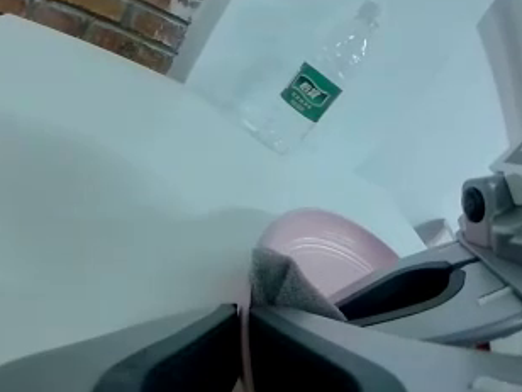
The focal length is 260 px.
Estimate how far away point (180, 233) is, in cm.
16.3
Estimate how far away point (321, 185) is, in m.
0.368
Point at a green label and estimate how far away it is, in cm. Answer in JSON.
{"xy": [309, 94], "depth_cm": 30.4}
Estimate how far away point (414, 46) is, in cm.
37.4
